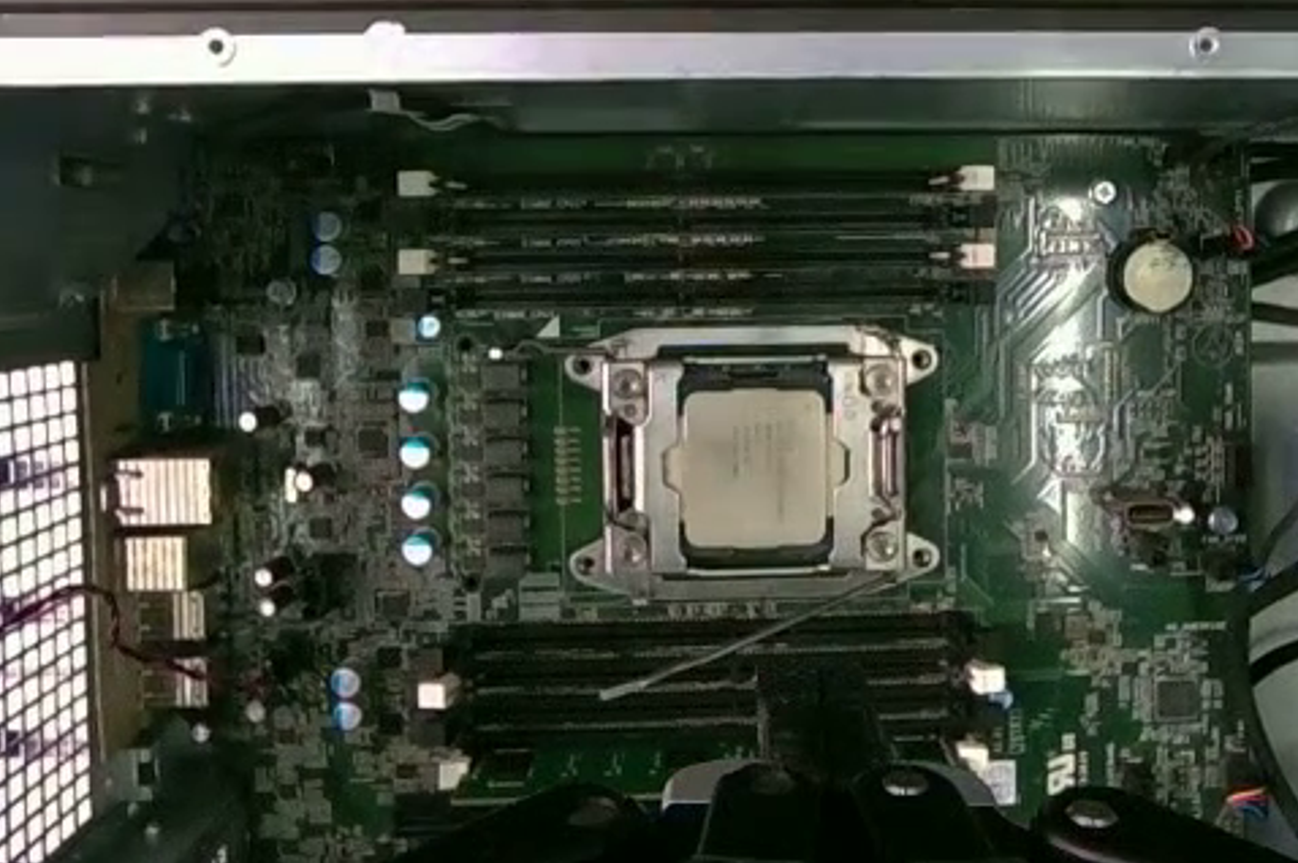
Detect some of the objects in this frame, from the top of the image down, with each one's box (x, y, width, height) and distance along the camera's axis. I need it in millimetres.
1. silver CPU processor: [565, 326, 375, 274], 292 mm
2. blue capacitor: [399, 434, 35, 38], 288 mm
3. blue capacitor: [399, 483, 35, 38], 289 mm
4. blue capacitor: [402, 529, 35, 38], 288 mm

